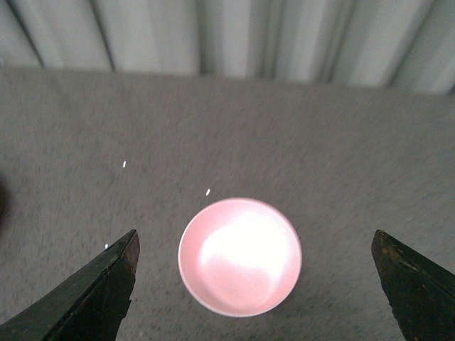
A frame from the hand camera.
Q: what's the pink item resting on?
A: a dark grey surface
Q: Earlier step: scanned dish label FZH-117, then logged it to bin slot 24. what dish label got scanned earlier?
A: The scanned dish label was FZH-117.
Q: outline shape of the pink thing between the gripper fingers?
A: round
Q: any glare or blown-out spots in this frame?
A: yes, a bright patch on the pink item
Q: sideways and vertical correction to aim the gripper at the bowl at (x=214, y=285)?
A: left: 2.2 cm; down: 17.9 cm
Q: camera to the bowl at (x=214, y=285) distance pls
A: 29.5 cm
